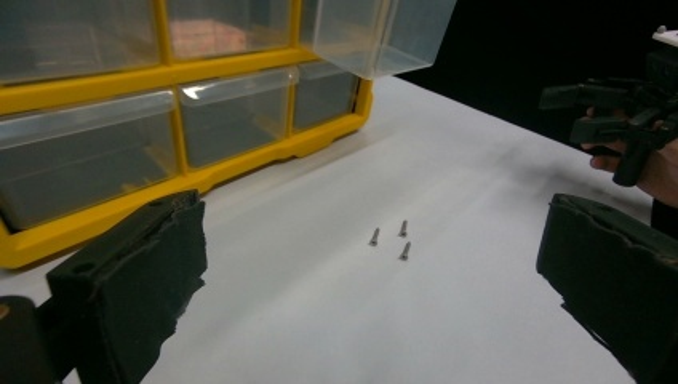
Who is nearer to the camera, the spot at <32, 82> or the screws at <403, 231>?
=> Should be the spot at <32, 82>.
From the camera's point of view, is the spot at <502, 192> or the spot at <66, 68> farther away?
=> The spot at <502, 192>, it's more distant.
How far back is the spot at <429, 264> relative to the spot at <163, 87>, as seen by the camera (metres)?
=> By about 0.049 m.
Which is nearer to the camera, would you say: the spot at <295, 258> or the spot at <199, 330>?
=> The spot at <199, 330> is in front.
